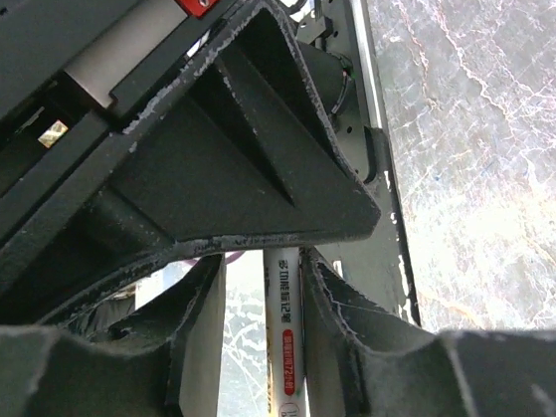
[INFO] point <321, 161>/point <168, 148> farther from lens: Point <321, 161>.
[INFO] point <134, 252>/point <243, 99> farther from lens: Point <243, 99>.
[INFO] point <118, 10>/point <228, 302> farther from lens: Point <228, 302>.
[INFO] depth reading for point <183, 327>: 0.077 metres.
